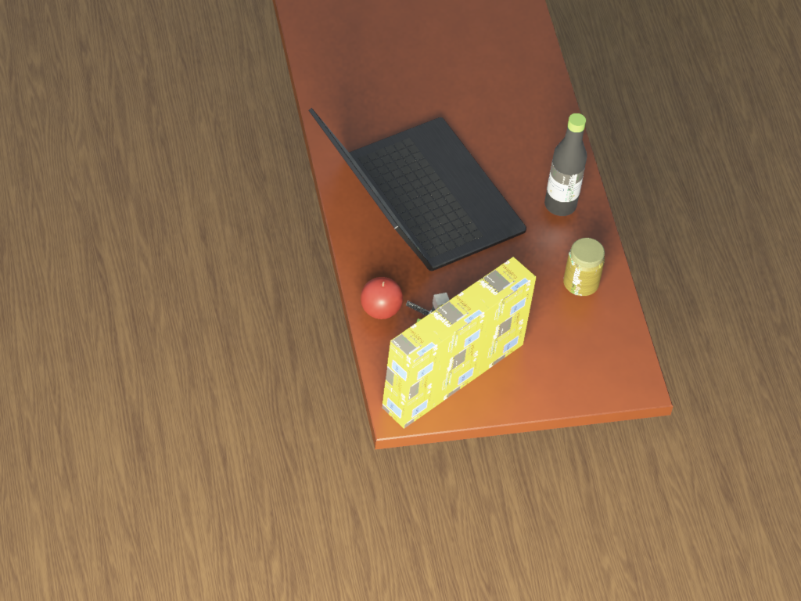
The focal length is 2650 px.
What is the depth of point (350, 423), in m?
5.44
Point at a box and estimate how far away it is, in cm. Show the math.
Position in the image: (457, 342)
Opposite edges: (384, 393), (533, 288)
Apparent span = √((533 − 384)² + (393 − 288)²) = 182 px
Real span ≈ 31.2 cm
Depth = focal length × real span ÷ apparent span = 2650 × 31.2 ÷ 182 = 454.3 cm
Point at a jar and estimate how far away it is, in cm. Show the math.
Position in the image: (584, 267)
Opposite edges: (578, 295), (590, 238)
Apparent span = √((590 − 578)² + (295 − 238)²) = 58 px
Real span ≈ 10.7 cm
Depth = focal length × real span ÷ apparent span = 2650 × 10.7 ÷ 58 = 488.9 cm
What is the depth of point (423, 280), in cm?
473.5
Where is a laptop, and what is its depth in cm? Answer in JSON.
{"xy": [432, 192], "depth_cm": 484.5}
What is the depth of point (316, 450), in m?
5.39
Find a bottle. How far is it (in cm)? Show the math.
Position in the image: (567, 170)
Opposite edges: (552, 161), (584, 167)
Apparent span = √((584 − 552)² + (167 − 161)²) = 33 px
Real span ≈ 5.7 cm
Depth = focal length × real span ÷ apparent span = 2650 × 5.7 ÷ 33 = 457.7 cm
